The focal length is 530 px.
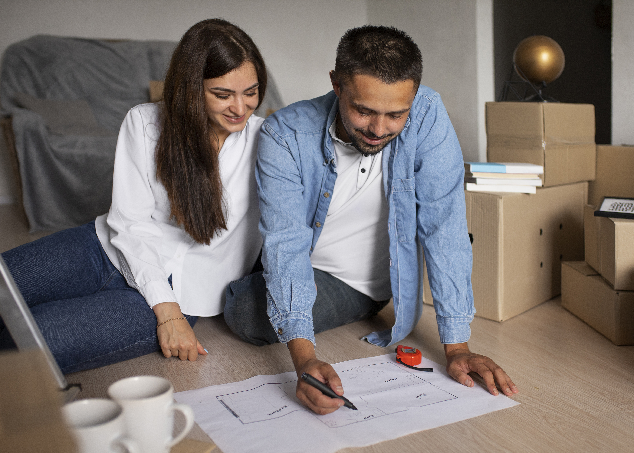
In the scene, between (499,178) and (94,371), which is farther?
(499,178)

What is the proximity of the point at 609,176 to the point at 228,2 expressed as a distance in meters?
3.98

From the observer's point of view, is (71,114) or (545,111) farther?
(71,114)

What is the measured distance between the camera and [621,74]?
2.12 meters

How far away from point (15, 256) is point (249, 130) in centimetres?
65

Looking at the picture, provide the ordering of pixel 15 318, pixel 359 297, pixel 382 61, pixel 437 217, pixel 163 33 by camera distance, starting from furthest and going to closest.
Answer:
pixel 163 33, pixel 359 297, pixel 437 217, pixel 382 61, pixel 15 318

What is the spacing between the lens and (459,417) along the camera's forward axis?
3.20 ft

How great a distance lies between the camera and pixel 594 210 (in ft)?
5.19

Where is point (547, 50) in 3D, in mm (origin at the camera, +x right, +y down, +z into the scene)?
(912, -696, 2109)

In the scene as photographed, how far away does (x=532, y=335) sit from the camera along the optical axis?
4.82 ft

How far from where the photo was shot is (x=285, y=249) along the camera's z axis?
3.75 feet

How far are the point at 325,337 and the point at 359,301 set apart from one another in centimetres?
14

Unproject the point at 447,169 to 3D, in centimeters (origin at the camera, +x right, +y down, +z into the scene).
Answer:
(30, -13, 122)

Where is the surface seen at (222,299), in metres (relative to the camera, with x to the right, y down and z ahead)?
(-0.26, 0.20, 1.47)

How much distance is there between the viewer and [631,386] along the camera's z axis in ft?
3.75

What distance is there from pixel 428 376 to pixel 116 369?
0.73 meters

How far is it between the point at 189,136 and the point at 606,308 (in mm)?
1184

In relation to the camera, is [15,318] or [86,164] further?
[86,164]

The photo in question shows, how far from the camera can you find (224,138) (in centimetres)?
139

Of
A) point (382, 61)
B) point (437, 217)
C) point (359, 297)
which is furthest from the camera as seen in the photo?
point (359, 297)

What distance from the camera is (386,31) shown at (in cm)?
109

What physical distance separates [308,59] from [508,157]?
12.3 ft

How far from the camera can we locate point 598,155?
6.43ft
